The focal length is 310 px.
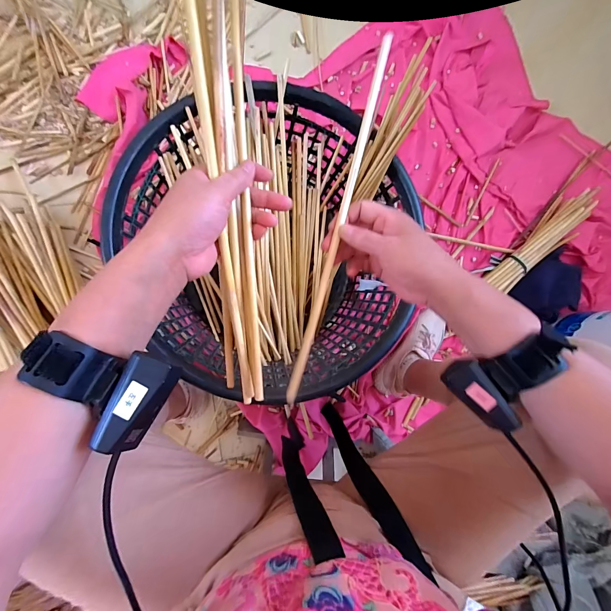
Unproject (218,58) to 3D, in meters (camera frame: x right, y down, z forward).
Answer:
(-0.070, -0.198, 0.249)

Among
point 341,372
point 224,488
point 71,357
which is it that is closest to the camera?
point 71,357

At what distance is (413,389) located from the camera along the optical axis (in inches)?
25.31

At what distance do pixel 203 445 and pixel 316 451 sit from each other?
0.808 feet

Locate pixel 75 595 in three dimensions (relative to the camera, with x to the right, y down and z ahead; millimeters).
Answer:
(-203, 256, 275)

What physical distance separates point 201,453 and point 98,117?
0.75m

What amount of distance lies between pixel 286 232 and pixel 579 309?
765 mm

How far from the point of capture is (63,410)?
0.20 metres

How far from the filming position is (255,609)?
226mm

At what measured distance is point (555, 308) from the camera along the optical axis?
0.75 m

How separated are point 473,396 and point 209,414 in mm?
567

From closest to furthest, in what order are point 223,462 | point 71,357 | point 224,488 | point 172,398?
point 71,357 → point 224,488 → point 172,398 → point 223,462

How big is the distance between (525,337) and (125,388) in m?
0.32

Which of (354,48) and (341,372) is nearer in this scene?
(341,372)

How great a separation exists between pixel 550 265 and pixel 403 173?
1.671 ft

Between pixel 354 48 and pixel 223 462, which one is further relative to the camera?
pixel 354 48

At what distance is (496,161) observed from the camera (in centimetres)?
79.8

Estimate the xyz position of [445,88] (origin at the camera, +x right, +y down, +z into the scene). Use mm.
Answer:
(352, -546, 786)

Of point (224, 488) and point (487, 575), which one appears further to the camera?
point (487, 575)

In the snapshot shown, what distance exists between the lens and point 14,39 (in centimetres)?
64.8

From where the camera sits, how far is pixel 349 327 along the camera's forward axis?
0.64m

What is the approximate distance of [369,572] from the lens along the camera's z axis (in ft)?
0.76

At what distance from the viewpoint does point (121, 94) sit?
2.051ft
